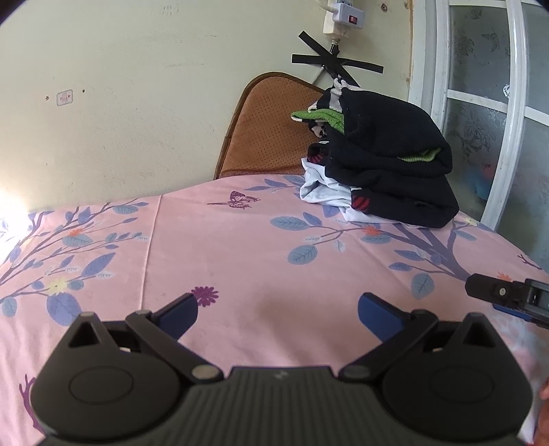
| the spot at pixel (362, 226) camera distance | 32.9 centimeters |
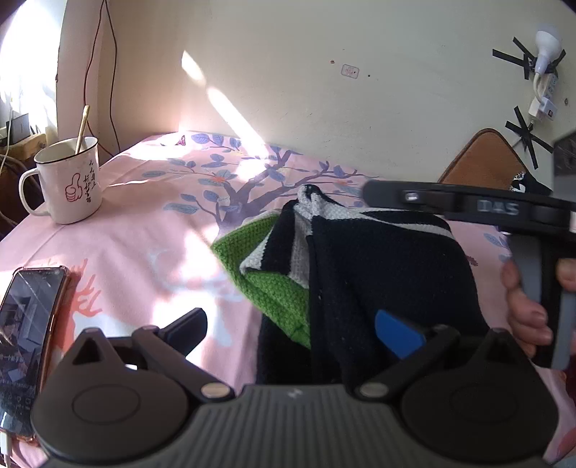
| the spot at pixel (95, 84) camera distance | 39.5 centimeters |
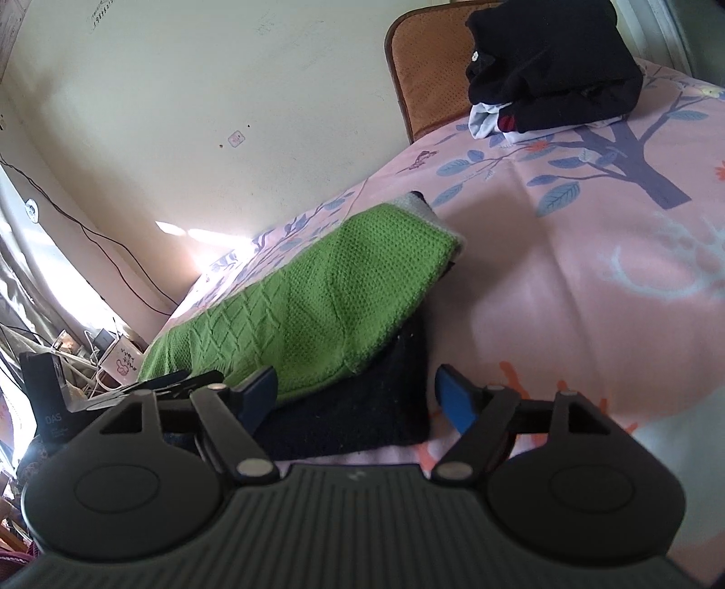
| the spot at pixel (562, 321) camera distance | 15.2 centimeters |
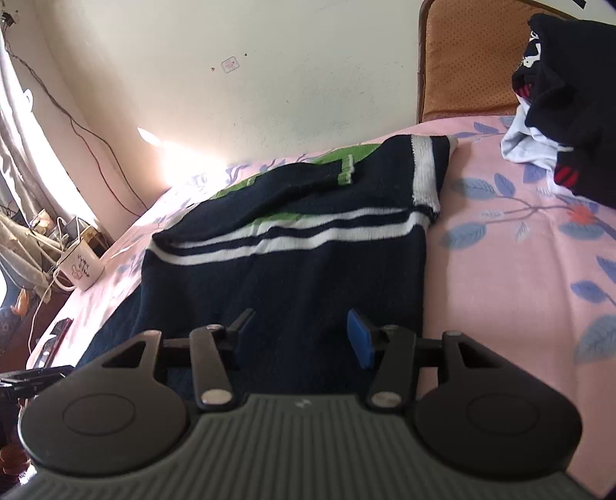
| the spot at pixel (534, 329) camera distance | 12.7 centimeters |
